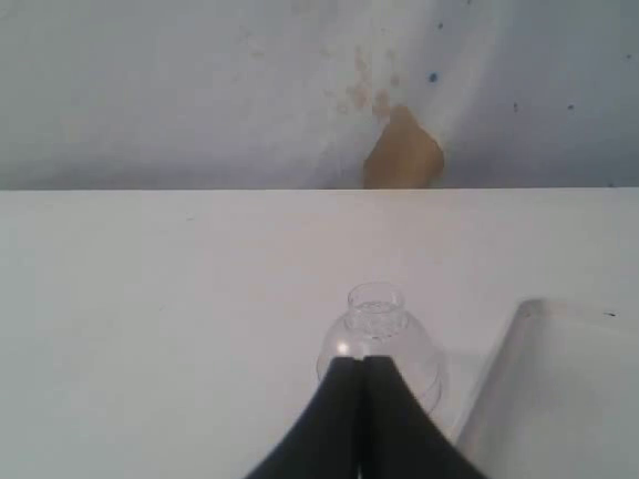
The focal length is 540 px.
the tray seen at [587, 421] separation from fingertips (cm): 30.2
